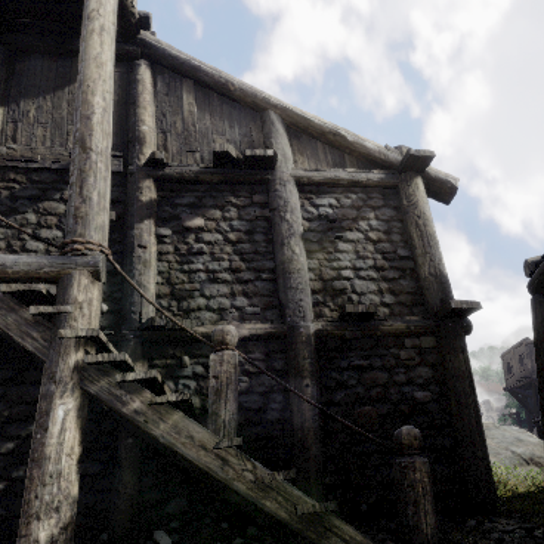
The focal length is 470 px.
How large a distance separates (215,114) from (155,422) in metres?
6.35

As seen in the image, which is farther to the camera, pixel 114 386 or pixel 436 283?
pixel 436 283

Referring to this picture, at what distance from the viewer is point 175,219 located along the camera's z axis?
26.5 ft

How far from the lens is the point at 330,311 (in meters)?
7.48

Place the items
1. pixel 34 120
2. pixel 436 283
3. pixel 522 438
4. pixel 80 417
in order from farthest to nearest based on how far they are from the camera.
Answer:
pixel 522 438, pixel 34 120, pixel 436 283, pixel 80 417

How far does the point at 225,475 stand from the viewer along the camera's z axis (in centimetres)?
426

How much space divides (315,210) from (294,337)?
246 cm

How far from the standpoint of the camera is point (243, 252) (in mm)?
7885

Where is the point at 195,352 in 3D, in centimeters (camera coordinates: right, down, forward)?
(-111, 122, 702)

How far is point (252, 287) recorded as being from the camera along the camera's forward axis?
758cm

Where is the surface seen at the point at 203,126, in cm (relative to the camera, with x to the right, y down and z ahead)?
(-121, -258, 898)

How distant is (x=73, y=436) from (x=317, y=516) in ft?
7.78

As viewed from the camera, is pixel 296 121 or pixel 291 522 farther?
pixel 296 121

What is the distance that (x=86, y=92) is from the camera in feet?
20.1

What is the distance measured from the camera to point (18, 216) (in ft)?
25.6

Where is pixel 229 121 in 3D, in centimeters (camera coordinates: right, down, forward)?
(-74, -271, 910)

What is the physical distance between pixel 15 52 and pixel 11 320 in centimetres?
650

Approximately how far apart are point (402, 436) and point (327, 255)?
3.89 m

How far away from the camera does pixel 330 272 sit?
307 inches

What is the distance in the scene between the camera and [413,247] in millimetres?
8135

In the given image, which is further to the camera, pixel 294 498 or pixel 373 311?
pixel 373 311

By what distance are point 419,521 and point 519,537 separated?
148cm

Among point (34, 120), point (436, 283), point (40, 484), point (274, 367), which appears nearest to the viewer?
point (40, 484)
